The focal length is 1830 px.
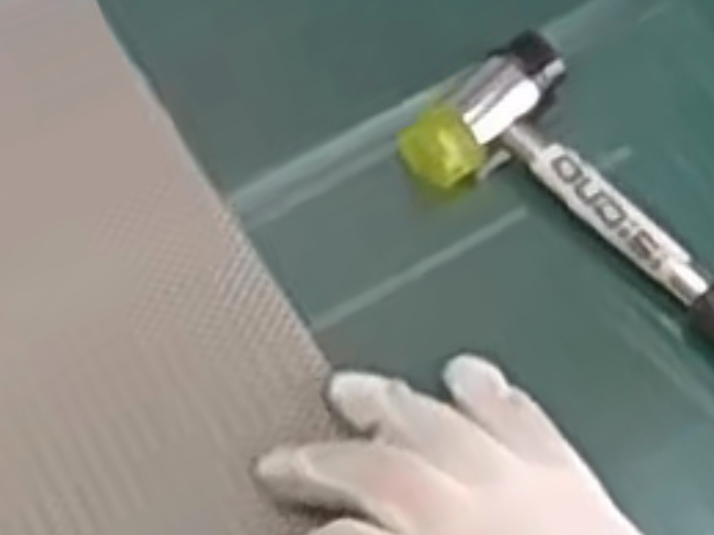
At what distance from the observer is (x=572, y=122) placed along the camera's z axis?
3.996 feet

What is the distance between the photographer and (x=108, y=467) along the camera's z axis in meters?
0.788

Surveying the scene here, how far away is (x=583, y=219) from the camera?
1.986 feet

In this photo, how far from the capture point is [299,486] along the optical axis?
55.2 centimetres

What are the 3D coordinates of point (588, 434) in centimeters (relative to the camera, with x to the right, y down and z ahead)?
(15.4, 11.1, 121.3)

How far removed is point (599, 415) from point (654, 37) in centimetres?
25.2

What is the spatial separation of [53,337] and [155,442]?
62 mm

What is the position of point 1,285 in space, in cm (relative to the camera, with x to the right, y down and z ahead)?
(-14.5, 0.7, 77.2)

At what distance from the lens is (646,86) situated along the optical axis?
1174 millimetres

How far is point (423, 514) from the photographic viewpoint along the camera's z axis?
1.733 feet

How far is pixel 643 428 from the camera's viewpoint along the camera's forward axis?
1.207m

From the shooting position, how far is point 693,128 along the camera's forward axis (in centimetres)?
116.5

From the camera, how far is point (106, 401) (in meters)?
0.785

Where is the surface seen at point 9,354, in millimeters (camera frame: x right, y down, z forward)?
(-143, 36, 776)
